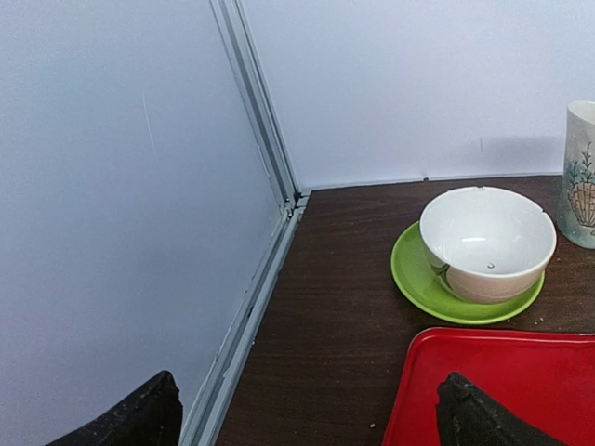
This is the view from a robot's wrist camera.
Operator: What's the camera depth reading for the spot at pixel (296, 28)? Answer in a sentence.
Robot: From the viewpoint of this photo, the spot at pixel (296, 28) is 365 mm away.
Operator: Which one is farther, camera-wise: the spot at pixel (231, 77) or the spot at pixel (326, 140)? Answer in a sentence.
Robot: Seen from the camera, of the spot at pixel (231, 77) and the spot at pixel (326, 140) the further one is the spot at pixel (326, 140).
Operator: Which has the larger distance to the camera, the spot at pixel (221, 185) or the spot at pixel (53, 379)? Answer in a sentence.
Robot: Ranking the spot at pixel (221, 185) and the spot at pixel (53, 379) by depth, the farther comes out as the spot at pixel (221, 185).
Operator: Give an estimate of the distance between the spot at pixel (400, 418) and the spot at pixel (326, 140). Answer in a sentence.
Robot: The Euclidean distance from the spot at pixel (400, 418) to the spot at pixel (326, 140) measures 386 mm.
